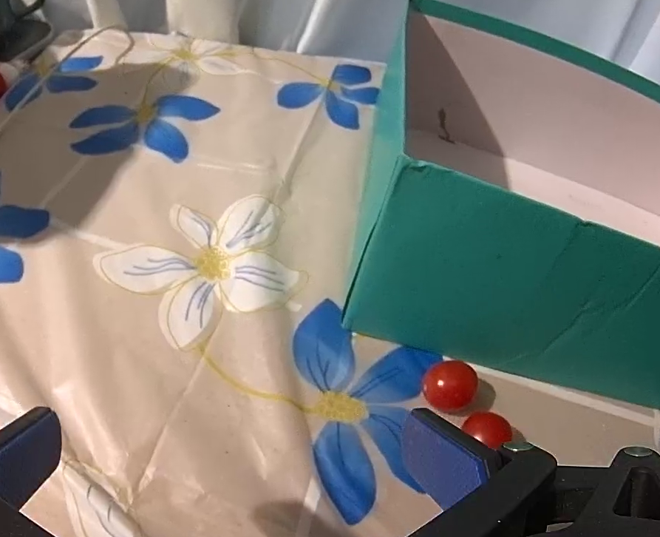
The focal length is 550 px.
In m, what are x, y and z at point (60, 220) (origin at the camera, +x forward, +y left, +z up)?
(0.292, 0.154, 0.029)

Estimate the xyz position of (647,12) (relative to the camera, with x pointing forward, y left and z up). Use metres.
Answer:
(0.455, -0.338, 0.256)

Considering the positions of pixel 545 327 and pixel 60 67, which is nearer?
pixel 545 327

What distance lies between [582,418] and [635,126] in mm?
236

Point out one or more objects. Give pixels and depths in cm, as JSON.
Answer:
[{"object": "green box", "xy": [545, 294], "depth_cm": 23.6}, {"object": "flowered table", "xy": [154, 206], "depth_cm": 31.3}]

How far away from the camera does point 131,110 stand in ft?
1.23

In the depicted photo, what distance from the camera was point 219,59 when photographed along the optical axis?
0.44 metres

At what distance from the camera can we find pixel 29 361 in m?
0.23

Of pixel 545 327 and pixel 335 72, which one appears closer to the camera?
pixel 545 327

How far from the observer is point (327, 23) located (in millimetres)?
456

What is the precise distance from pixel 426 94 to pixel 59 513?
357mm

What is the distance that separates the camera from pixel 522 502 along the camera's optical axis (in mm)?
78

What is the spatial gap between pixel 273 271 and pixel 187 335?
6.0cm

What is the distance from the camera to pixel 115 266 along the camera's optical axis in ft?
0.91

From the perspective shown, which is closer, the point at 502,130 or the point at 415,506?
the point at 415,506

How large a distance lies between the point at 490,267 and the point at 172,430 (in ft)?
0.50

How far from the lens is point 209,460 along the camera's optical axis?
0.22 meters

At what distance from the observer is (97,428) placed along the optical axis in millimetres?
217
